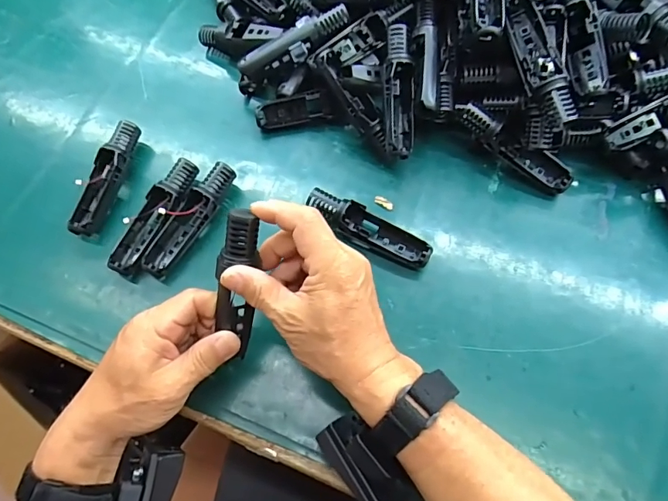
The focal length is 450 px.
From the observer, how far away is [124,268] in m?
0.404

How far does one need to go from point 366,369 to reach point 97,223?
0.981 feet

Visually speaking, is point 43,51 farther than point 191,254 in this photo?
Yes

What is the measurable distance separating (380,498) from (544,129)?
0.329 metres

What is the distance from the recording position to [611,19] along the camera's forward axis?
396mm

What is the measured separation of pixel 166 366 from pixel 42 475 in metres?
0.100

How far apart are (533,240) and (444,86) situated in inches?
6.72

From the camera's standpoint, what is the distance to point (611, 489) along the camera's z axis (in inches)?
13.02

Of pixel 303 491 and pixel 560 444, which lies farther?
pixel 303 491

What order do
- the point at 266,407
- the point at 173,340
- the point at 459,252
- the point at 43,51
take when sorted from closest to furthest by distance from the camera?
the point at 173,340 → the point at 266,407 → the point at 459,252 → the point at 43,51

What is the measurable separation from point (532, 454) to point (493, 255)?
166mm

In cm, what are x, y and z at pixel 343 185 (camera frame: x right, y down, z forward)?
(1.0, -6.5, 45.1)

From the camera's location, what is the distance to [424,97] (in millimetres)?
419

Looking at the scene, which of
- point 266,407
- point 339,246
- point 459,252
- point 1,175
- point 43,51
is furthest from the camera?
point 43,51

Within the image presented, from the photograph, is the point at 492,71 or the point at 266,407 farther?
the point at 492,71

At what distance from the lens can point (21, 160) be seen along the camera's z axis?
468mm

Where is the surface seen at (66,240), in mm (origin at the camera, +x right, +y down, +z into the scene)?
(-254, -9, 424)

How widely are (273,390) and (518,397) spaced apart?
0.199m

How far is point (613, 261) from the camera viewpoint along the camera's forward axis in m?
0.408

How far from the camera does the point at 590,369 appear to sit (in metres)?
0.368

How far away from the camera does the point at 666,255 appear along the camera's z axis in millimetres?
410

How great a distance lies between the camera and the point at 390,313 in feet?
1.287

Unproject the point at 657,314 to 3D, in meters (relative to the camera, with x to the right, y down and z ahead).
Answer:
(0.278, 0.055, 0.384)
